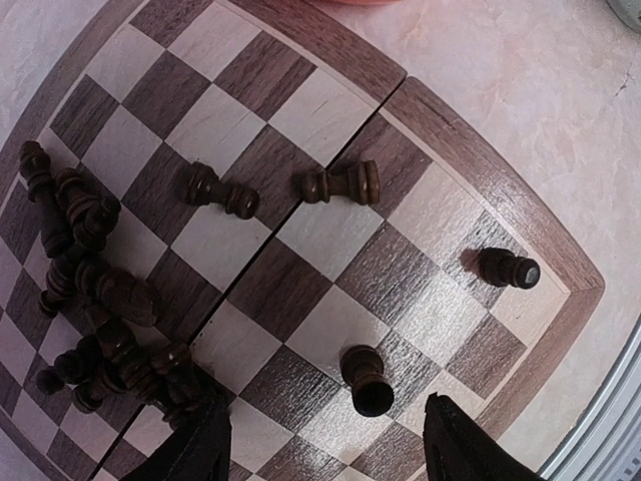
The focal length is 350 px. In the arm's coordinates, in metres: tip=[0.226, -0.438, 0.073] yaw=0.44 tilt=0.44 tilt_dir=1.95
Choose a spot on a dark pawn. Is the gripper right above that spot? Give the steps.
Dark pawn: at (362, 363)
Going straight down, the gripper lands at: (322, 368)
Offset right in the picture ≈ 0.014 m
Offset up in the picture ≈ 0.006 m
Picture right, in the arm's axes = (cos(yaw), sin(yaw)) = (cos(0.44), sin(0.44)) = (0.905, 0.426)
Picture up, in the arm's axes = (-sin(yaw), cos(yaw)) = (-0.426, 0.905)
Move = offset right × picture right + offset up × picture up = 0.014 × (0.905, 0.426) + 0.006 × (-0.426, 0.905) = (0.010, 0.011) m
Goal = tip + move = (0.226, -0.438) + (0.010, 0.011) = (0.236, -0.427) m
Length of the move = √(0.010² + 0.011²) = 0.015 m
Lined up (within 0.02 m)? 0.015 < 0.02, so yes
